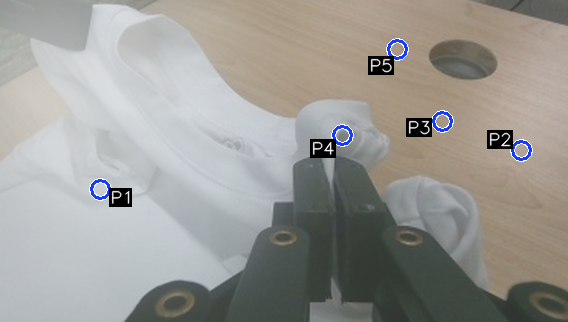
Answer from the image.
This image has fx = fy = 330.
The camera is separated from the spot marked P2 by 7.7 inches.
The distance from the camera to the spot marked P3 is 8.5 inches.
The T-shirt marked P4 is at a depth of 4.1 inches.
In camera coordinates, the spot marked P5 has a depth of 10.5 inches.
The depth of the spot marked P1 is 8.1 inches.
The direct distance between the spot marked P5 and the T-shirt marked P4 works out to 7.7 inches.
